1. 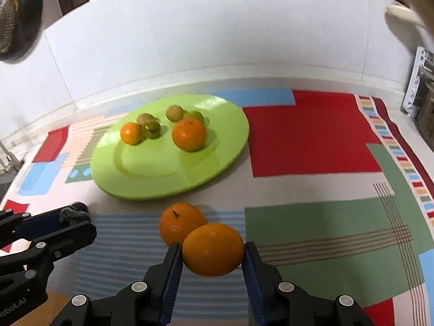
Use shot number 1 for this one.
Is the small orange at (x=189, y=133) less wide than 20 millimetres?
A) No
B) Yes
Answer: A
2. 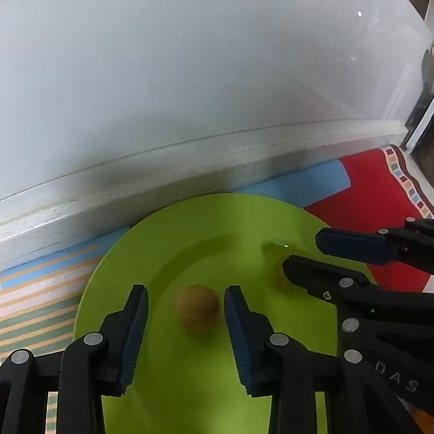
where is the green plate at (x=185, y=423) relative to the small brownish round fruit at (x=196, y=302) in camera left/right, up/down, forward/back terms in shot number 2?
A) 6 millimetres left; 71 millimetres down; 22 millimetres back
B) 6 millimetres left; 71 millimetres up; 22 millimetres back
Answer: A
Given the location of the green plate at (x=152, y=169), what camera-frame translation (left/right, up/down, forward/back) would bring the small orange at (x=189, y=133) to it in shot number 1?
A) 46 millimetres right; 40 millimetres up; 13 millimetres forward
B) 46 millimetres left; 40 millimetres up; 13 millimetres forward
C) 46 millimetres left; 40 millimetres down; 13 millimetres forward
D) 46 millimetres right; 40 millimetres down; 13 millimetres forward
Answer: C
